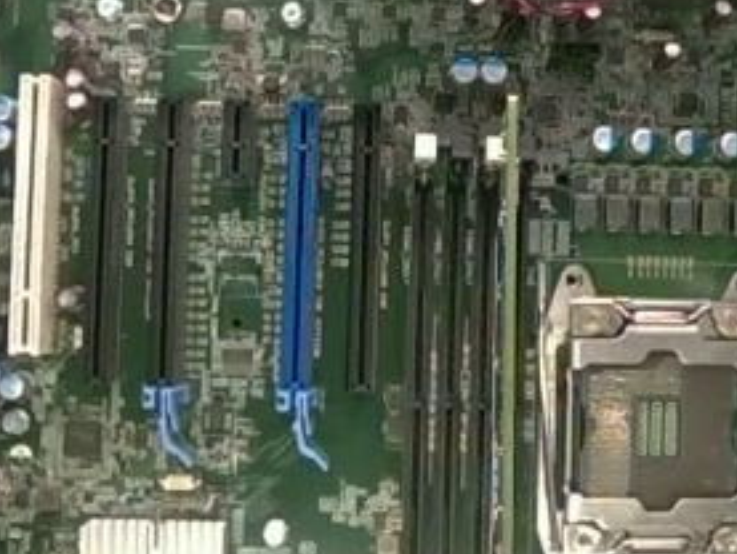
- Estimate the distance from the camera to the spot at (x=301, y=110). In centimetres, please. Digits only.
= 33
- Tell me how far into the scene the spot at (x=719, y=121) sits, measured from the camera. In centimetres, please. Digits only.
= 33
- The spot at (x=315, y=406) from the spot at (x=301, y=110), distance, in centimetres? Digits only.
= 9
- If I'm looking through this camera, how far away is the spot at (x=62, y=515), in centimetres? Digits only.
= 34
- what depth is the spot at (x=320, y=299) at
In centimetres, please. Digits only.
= 33
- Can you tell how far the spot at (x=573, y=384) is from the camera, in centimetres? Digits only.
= 33
